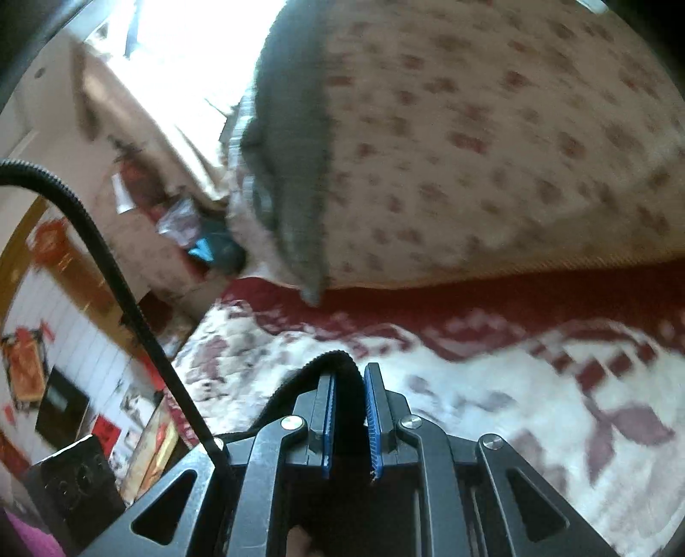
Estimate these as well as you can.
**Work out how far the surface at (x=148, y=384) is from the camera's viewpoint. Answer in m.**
The camera is 1.567m from the surface at (x=148, y=384).

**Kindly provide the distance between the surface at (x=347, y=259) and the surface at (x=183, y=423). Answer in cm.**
I'd say 59.3cm.

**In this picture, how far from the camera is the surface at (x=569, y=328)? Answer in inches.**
The camera is 6.7in from the surface at (x=569, y=328).

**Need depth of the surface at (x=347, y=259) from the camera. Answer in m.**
0.487m or so.

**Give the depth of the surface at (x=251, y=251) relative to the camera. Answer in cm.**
85.9cm or so.

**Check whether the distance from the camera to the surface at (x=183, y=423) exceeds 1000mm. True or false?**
false

